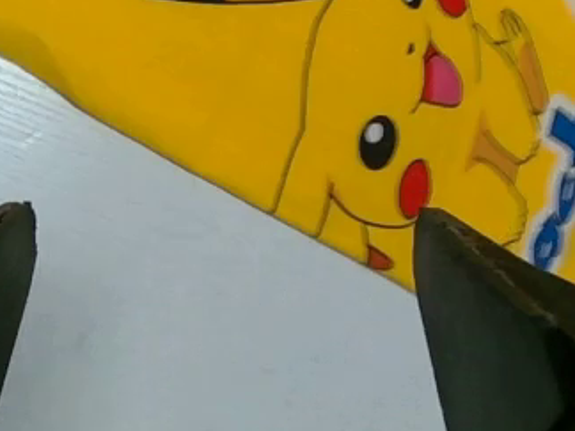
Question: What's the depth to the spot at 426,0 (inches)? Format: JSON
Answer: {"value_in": 16}

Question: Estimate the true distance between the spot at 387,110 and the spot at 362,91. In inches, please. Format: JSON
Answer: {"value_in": 1}

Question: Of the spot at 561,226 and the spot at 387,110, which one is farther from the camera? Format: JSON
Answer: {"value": "spot at 561,226"}

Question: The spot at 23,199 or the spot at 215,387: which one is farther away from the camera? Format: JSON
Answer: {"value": "spot at 215,387"}

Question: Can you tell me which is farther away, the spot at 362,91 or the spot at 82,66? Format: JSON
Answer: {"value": "spot at 362,91"}

